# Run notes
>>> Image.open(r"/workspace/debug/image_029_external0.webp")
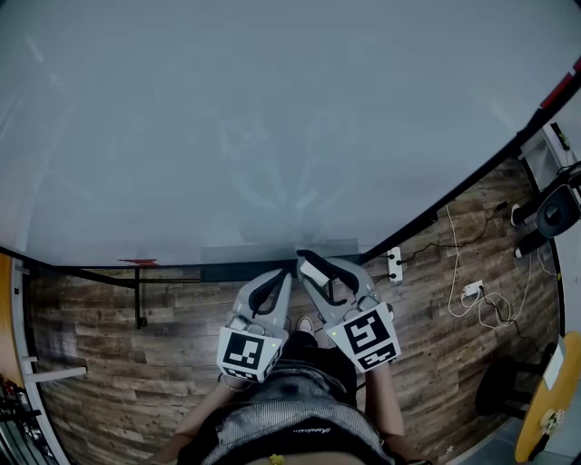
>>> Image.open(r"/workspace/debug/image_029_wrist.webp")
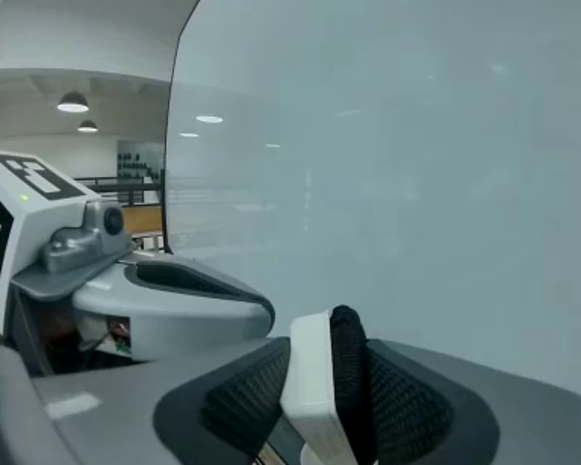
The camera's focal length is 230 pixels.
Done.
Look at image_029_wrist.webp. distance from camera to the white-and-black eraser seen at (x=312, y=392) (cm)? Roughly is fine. 9
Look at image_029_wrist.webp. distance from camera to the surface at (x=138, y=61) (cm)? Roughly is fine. 183
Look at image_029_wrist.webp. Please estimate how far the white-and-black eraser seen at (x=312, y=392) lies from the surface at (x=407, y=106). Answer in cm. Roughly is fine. 17
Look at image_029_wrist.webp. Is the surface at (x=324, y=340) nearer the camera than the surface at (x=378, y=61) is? Yes
